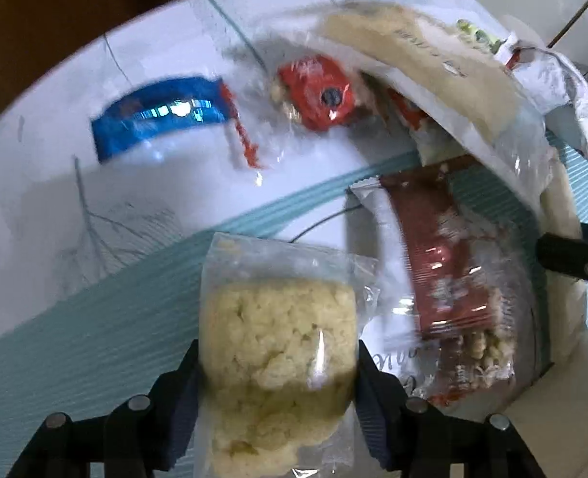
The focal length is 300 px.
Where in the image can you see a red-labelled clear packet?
[314,89]

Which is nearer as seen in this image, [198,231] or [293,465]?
[293,465]

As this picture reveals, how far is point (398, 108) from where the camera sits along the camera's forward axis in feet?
0.479

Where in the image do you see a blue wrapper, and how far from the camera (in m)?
(155,114), 0.131 m

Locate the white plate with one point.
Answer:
(550, 437)

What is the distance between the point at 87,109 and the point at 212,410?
197 millimetres

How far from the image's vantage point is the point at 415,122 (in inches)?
5.60

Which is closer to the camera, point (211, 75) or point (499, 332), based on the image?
point (499, 332)

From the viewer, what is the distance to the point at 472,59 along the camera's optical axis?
11.9cm

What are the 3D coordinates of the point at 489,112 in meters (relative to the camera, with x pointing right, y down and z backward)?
(0.093, -0.063, -0.110)

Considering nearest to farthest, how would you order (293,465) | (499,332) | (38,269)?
(293,465) → (499,332) → (38,269)

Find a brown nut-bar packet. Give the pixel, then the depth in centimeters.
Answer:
[444, 273], 12.2 centimeters

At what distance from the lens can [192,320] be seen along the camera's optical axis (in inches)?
5.08

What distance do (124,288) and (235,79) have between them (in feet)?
0.435

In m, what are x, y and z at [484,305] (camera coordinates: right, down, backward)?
(0.087, 0.027, -0.112)

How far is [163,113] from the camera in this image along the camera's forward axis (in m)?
0.132

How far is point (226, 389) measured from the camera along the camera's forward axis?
0.087 meters

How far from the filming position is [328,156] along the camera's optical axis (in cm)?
14.7

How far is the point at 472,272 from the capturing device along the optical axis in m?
0.120

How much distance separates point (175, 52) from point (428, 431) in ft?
0.768

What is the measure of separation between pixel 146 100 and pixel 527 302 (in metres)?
0.240
